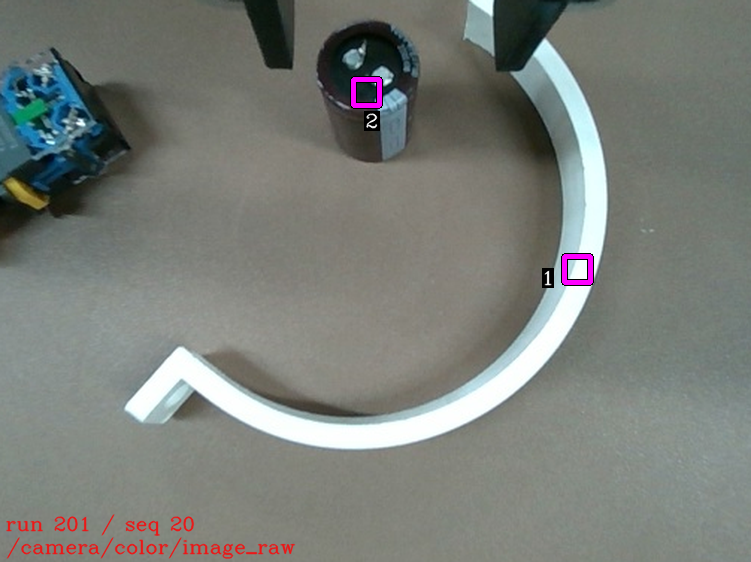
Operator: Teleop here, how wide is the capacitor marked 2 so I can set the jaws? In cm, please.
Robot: 2.7
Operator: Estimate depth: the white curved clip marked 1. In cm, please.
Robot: 17.3
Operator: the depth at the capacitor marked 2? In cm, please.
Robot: 16.3
